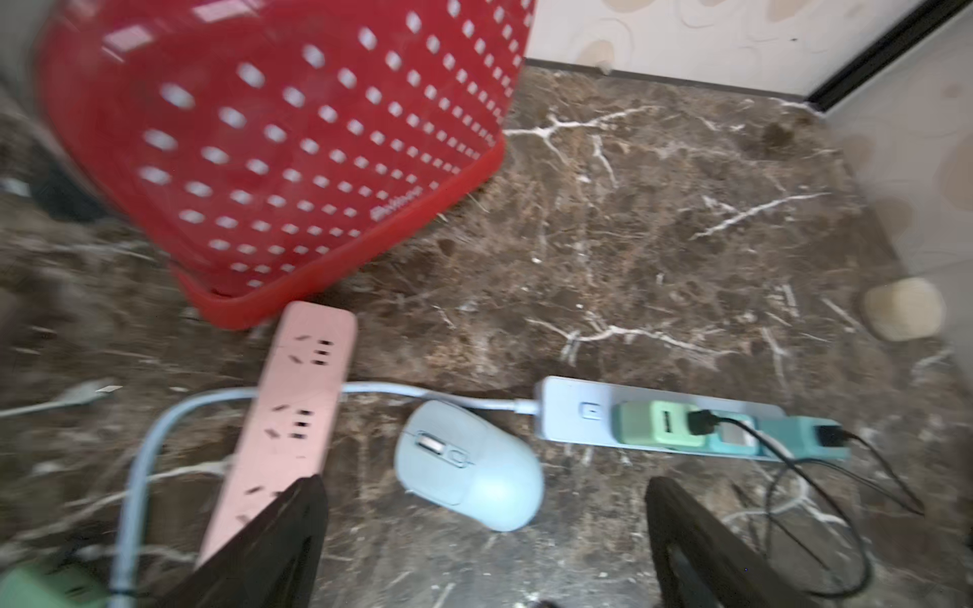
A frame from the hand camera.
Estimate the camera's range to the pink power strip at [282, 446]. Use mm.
I'd say 199mm.

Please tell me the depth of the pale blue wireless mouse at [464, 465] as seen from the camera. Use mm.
Roughly 220mm.

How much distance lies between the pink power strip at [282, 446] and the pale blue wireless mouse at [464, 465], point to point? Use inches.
Roughly 4.3in.

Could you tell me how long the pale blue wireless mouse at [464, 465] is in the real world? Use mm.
Around 104mm long.

